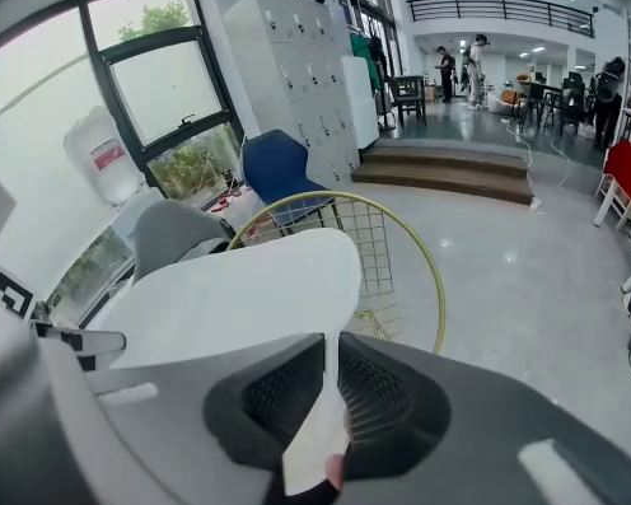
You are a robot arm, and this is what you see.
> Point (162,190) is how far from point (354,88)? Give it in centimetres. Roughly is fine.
Somewhere around 202 cm.
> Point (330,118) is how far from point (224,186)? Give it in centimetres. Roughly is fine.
Somewhere around 118 cm.
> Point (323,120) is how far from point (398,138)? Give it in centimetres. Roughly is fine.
Somewhere around 113 cm.
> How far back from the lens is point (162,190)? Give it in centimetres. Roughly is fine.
I'd say 135 cm.
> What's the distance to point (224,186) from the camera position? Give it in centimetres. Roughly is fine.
178 cm.
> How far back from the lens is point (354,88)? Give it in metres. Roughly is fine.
Close to 1.54 m.
